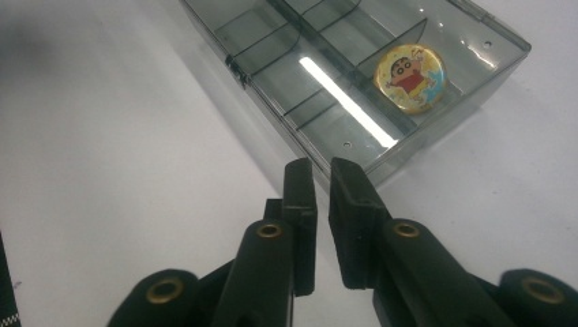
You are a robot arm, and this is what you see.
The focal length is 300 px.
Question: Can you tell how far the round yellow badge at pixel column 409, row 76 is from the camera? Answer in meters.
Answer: approximately 0.180 m

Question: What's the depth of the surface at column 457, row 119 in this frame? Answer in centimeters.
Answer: approximately 17.4 cm

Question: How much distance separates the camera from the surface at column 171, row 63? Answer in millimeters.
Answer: approximately 237 mm

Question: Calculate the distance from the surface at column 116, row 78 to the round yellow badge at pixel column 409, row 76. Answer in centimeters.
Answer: approximately 22.2 cm

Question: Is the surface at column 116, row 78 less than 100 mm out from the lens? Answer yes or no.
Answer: no

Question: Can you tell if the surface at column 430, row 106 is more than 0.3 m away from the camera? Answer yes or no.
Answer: no

